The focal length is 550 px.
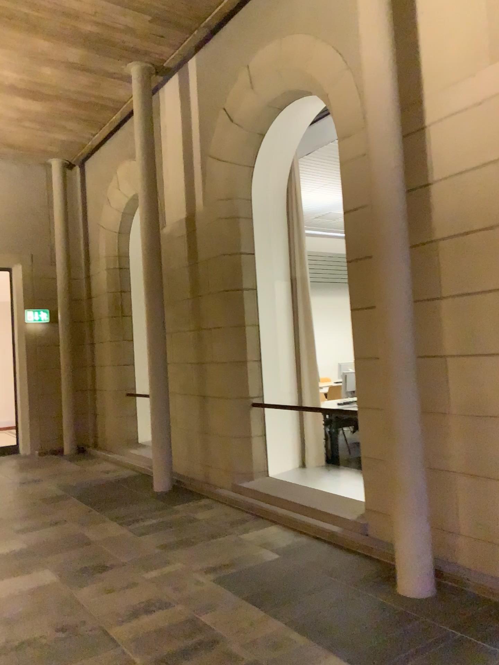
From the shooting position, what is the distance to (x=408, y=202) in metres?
3.83

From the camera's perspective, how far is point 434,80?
3682mm

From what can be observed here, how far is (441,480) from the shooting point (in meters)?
3.72

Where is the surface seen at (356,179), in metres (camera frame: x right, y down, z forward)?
(0.83, -1.12, 4.25)

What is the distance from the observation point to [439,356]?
12.1ft

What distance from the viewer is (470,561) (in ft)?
11.7

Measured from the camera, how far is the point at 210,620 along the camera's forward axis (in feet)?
9.92

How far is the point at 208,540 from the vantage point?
4305mm

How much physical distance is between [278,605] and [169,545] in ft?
4.37

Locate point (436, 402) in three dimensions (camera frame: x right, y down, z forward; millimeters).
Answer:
(1271, 523, 3736)

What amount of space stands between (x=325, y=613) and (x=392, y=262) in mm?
2007

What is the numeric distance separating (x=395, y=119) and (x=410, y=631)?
2.83m

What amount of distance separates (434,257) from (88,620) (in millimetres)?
3068

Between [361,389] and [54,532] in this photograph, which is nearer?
[361,389]

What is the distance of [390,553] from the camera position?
3.61 metres

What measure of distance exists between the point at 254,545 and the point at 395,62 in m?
3.43

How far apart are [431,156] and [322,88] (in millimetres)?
1462

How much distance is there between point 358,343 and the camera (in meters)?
4.24

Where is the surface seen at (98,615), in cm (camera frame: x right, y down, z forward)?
(-86, 166, 316)
